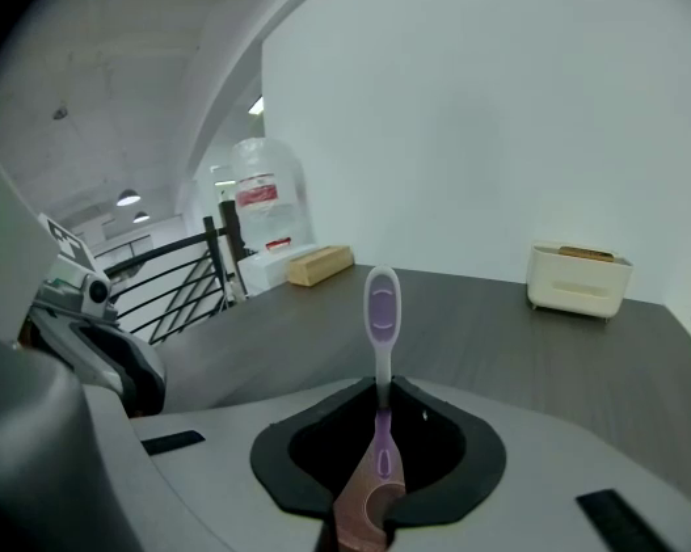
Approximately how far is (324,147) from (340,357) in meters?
0.721

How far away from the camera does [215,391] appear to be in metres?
0.283

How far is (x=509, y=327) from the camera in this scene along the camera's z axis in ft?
0.906

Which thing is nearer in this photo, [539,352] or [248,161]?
[539,352]

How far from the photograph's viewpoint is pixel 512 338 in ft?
0.820

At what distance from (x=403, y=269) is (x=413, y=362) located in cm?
40.5

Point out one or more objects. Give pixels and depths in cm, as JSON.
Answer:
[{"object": "purple-and-white toothbrush", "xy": [382, 306], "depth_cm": 9.7}]

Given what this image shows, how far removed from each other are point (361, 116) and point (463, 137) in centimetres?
33.5

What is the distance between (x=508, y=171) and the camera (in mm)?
337

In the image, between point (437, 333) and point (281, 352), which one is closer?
point (437, 333)

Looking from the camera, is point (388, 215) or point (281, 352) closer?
point (281, 352)

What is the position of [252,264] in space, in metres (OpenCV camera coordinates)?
(-0.353, -0.045, 0.735)

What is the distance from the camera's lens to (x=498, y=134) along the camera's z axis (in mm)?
319

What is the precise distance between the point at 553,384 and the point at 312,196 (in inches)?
36.00

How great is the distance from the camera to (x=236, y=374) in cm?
31.8

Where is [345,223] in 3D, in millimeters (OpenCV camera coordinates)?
(-3, -199, 741)

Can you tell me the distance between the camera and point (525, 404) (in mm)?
150

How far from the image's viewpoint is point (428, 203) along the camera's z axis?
1.664ft
